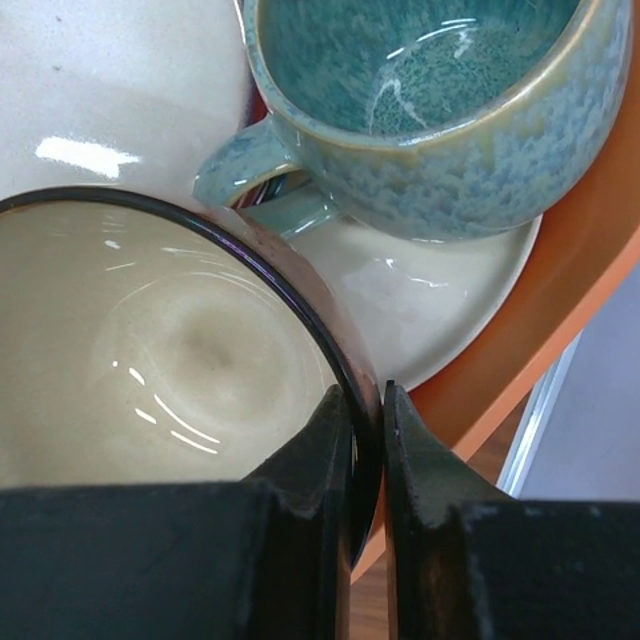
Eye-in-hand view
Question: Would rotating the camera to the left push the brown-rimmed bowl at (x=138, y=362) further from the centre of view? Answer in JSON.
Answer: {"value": "no"}

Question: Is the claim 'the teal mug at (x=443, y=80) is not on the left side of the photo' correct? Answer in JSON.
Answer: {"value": "yes"}

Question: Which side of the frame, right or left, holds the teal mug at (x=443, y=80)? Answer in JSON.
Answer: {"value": "right"}

